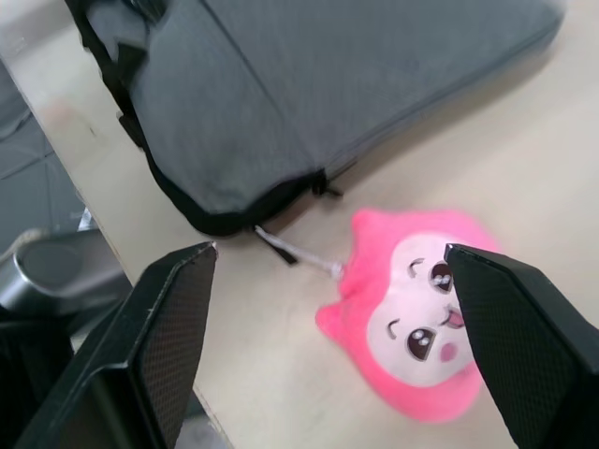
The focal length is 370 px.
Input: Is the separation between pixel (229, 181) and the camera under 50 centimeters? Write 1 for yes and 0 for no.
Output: 1
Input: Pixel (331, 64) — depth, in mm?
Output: 205 millimeters
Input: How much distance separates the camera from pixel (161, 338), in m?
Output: 0.063 meters
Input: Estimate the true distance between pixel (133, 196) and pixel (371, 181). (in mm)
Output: 150 millimeters
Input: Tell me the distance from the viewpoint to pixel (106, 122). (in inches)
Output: 10.4 inches
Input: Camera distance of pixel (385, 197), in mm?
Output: 206 millimeters
